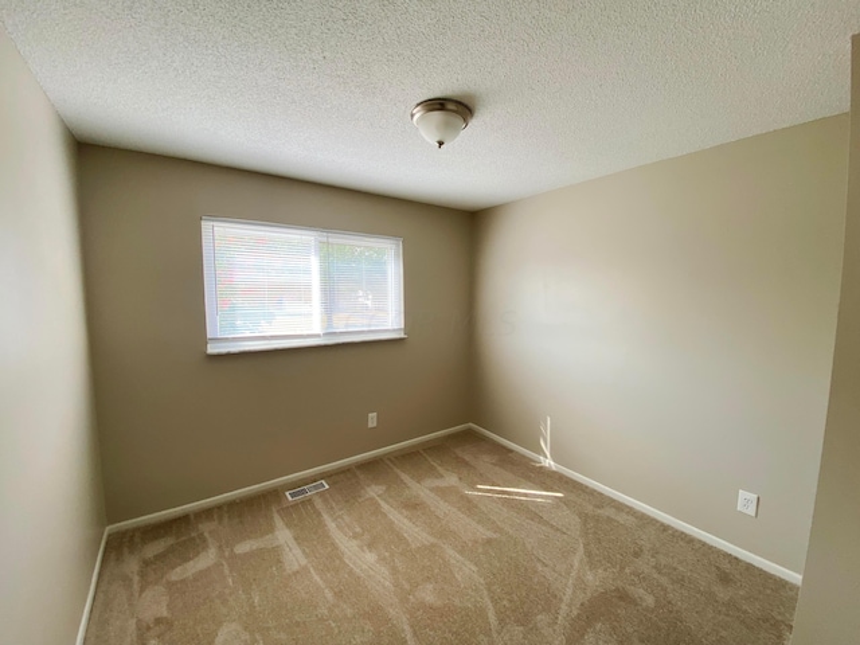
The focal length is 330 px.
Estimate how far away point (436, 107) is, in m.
1.465
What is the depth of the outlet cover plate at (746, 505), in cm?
183.4
